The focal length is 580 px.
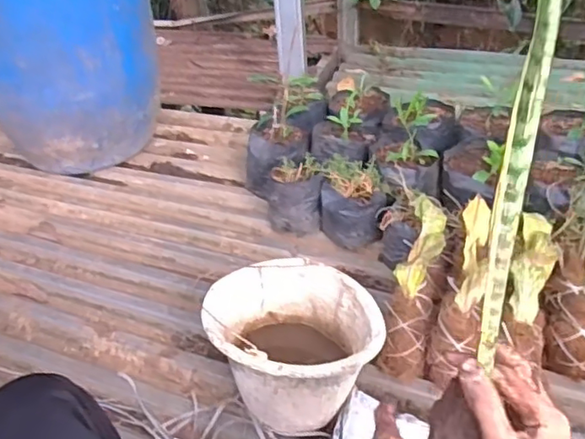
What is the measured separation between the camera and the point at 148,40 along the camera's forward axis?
1.328m

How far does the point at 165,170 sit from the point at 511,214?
3.705 ft

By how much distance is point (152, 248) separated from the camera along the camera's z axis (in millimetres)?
1225

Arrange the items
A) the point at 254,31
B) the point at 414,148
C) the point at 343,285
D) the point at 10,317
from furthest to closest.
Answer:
the point at 254,31 > the point at 414,148 > the point at 10,317 > the point at 343,285

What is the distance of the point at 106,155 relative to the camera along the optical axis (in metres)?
1.386

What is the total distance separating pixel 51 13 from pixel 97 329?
2.284ft

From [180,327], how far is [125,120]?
1.886ft

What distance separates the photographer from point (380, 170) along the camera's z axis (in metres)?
1.156

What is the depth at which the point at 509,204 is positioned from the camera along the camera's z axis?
0.432m

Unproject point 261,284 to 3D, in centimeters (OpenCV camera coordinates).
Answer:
(-5.1, 10.2, 93.2)

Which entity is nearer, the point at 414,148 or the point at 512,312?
the point at 512,312

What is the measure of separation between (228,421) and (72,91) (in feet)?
2.841

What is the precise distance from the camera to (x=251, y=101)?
167.2 cm

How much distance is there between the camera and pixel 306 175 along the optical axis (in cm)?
119.8

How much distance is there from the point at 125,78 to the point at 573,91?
113.6 centimetres

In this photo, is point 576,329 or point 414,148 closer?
point 576,329

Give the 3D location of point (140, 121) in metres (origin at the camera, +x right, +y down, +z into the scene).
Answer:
(-0.386, -0.247, 1.430)

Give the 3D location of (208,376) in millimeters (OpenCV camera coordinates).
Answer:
(-137, 252, 962)

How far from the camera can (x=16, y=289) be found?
1.150 metres

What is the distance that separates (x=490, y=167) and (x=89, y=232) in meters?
0.845

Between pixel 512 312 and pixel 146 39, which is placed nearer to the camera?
pixel 512 312

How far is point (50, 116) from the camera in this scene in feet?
4.424

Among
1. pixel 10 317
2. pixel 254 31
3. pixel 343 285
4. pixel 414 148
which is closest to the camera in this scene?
pixel 343 285
